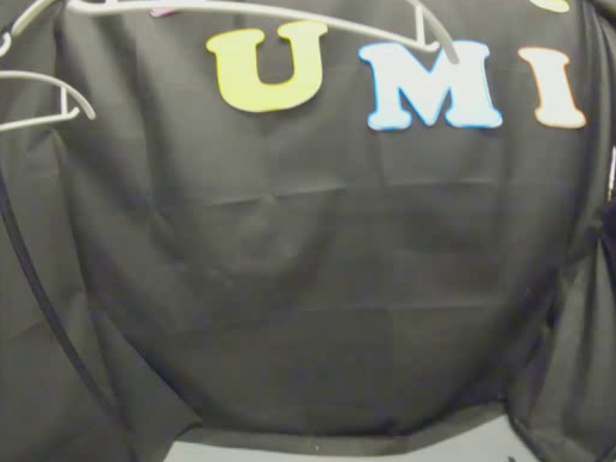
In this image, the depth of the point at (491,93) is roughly 91.0cm.
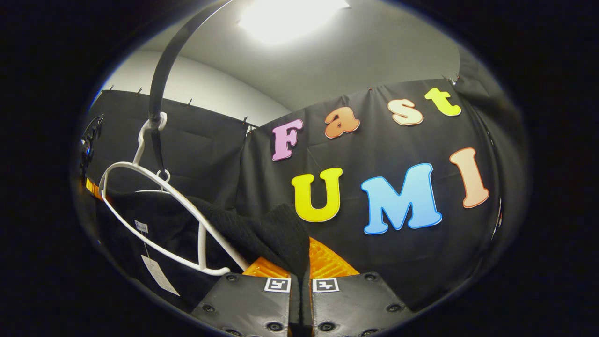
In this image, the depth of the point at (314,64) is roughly 160.0cm.
